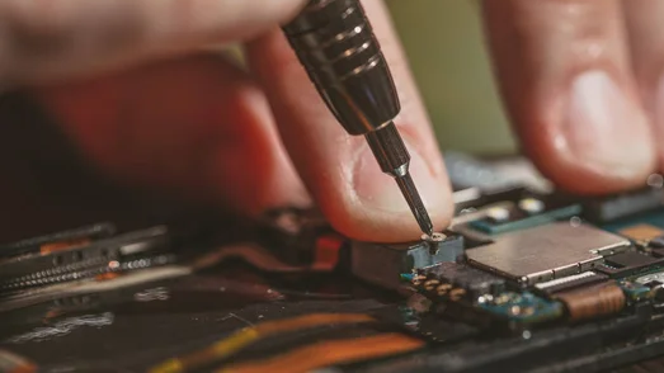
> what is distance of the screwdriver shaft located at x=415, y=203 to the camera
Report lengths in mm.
184
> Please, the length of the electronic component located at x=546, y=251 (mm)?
20
